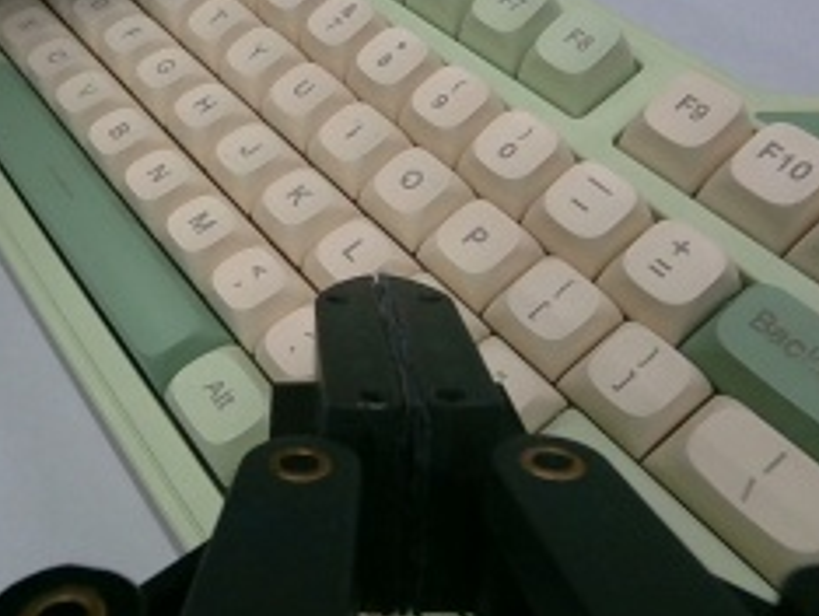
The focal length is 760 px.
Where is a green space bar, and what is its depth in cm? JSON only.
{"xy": [169, 330], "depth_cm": 15.0}
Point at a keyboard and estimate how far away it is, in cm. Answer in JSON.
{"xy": [267, 120], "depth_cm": 18.0}
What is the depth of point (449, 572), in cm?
7.6
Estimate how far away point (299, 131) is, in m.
0.172
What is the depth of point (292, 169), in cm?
16.6
